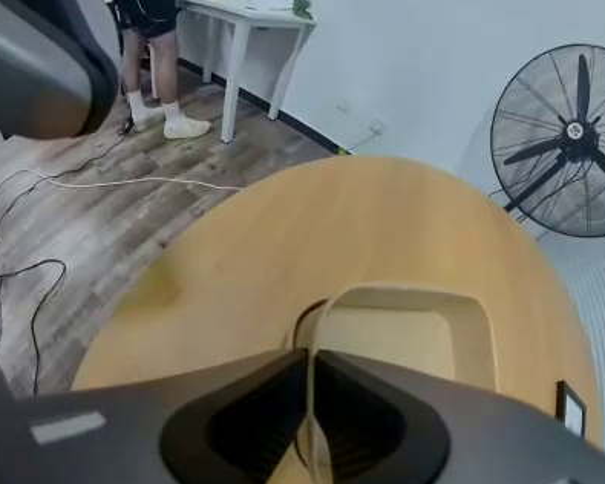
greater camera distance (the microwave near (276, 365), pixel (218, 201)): No microwave in this image
